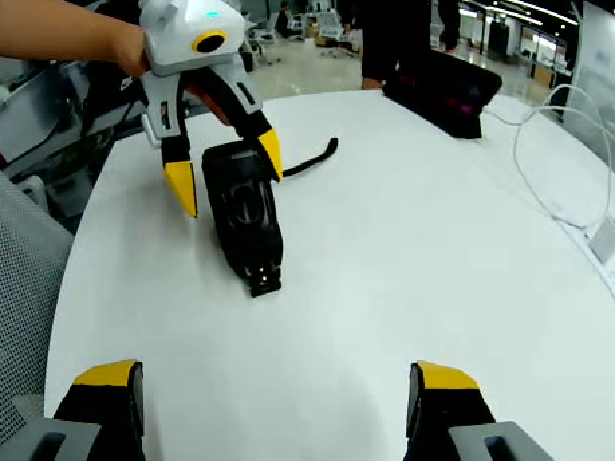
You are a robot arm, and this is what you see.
> What is the depth value of the spot at 178,181? Report lengths in cm. Answer in a sentence.
The z-distance from the camera to the spot at 178,181 is 21.5 cm.
> Camera distance of the tape measure at 244,212? Report lengths in cm. Answer in a sentence.
The distance from the camera to the tape measure at 244,212 comes out to 18.6 cm.
> What's the range from the camera to the spot at 394,371? Report lengths in cm. Answer in a sentence.
Looking through the camera, the spot at 394,371 is about 16.5 cm away.
> How far back from the lens is the spot at 461,211? Report lengths in cm. Answer in a sentence.
The range from the camera to the spot at 461,211 is 27.7 cm.
> Find the distance between the spot at 319,87 and the camera. Report lengths in cm. Answer in a sentence.
The depth at the spot at 319,87 is 255.2 cm.
> Quick one: depth of the spot at 237,450? Report lengths in cm. Answer in a sentence.
The distance from the camera to the spot at 237,450 is 12.7 cm.
> depth from camera for the spot at 216,291
Report lengths in cm. Answer in a sentence.
The camera is separated from the spot at 216,291 by 20.9 cm.
> Can you estimate how far the tape measure at 244,212 is from the spot at 237,450? Report lengths in cm. Answer in a sentence.
The spot at 237,450 and the tape measure at 244,212 sit about 15.5 cm from each other.
